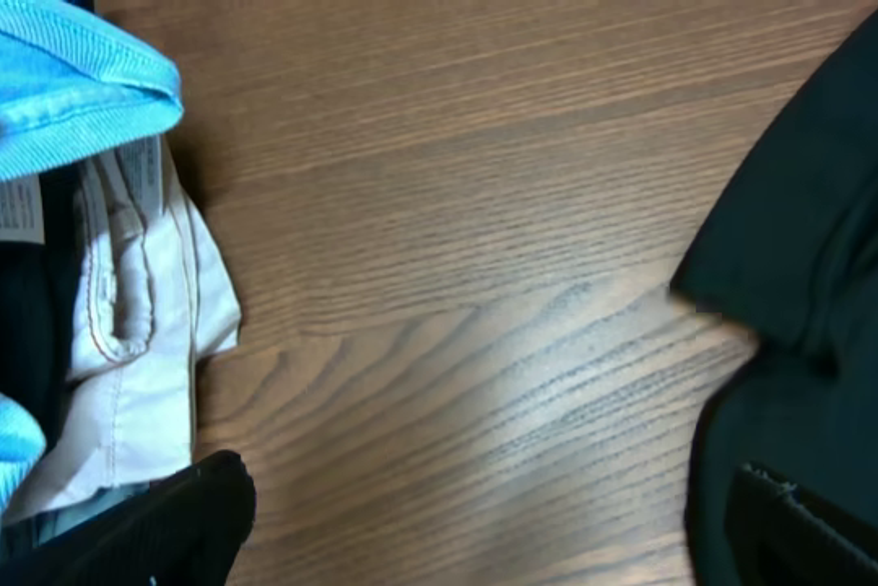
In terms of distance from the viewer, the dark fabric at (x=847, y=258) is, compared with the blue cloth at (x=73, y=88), farther.
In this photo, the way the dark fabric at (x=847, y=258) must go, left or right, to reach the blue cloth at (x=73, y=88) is left.
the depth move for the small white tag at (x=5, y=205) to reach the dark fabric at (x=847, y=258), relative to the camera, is farther
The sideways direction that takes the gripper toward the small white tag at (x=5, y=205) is left.
